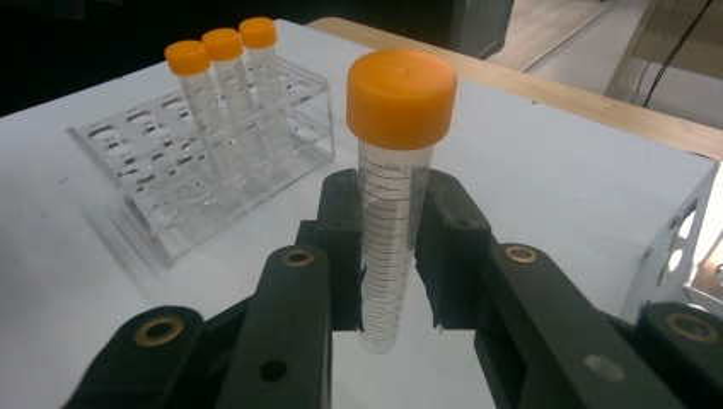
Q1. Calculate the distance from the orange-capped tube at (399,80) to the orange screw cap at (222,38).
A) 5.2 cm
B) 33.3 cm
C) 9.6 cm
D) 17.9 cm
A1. D)

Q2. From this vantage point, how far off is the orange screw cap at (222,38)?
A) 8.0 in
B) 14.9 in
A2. A)

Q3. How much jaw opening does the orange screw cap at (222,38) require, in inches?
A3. 0.7 in

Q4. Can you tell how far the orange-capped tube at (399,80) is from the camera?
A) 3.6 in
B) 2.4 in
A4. B)

